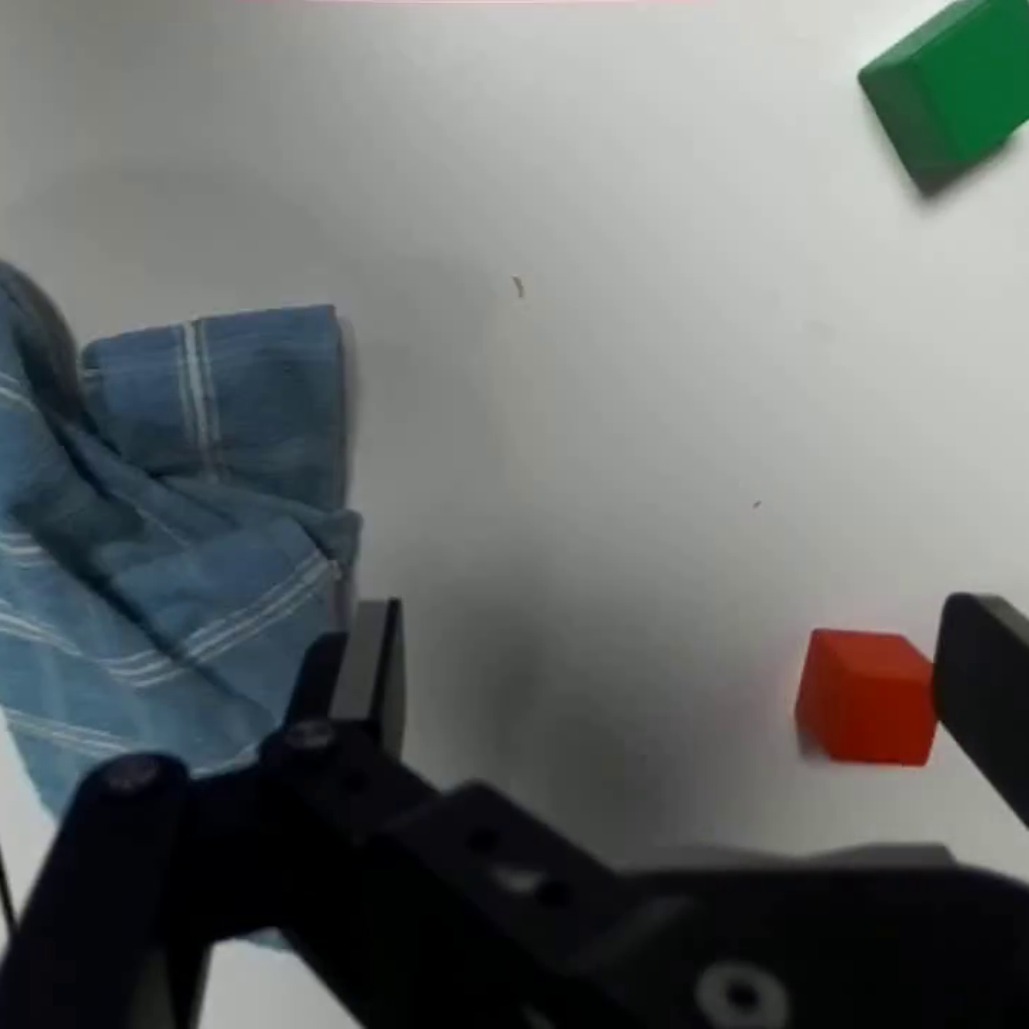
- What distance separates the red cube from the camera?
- roughly 0.464 metres
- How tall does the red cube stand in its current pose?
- roughly 0.050 metres
